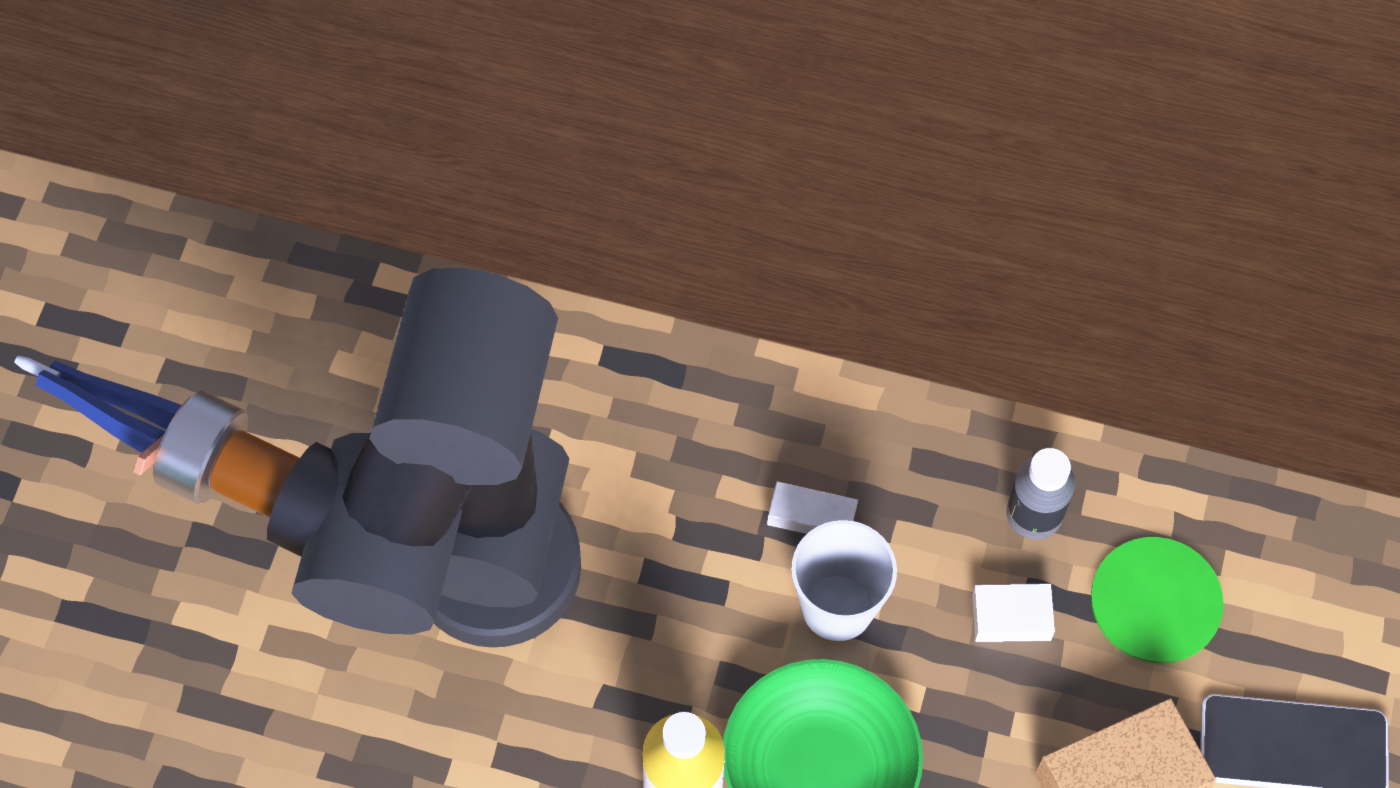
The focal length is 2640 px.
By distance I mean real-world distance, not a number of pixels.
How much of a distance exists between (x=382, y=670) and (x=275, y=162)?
1.060 m

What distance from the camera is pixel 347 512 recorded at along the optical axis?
1813mm

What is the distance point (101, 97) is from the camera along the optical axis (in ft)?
9.820

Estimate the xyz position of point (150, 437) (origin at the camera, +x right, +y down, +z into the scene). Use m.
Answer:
(-0.385, 0.030, 1.846)

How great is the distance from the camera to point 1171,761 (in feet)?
6.447

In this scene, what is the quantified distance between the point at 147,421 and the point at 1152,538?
0.810 meters

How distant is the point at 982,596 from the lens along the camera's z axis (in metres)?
2.049

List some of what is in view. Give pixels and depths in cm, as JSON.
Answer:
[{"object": "bottle", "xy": [683, 753], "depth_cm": 185.2}, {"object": "cup", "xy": [842, 578], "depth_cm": 207.3}]

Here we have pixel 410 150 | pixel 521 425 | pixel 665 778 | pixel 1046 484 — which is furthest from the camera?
pixel 410 150

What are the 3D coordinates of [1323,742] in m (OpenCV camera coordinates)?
(0.477, 0.267, 2.018)

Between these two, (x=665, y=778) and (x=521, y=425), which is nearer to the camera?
(x=521, y=425)

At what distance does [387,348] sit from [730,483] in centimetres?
30.3

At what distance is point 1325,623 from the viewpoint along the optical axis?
2.066m

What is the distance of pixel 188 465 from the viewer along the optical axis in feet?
6.022

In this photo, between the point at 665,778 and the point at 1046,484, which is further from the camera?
the point at 1046,484

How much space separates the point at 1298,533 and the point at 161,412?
35.11 inches

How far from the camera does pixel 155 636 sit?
2.051 m

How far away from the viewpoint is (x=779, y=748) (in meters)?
2.016
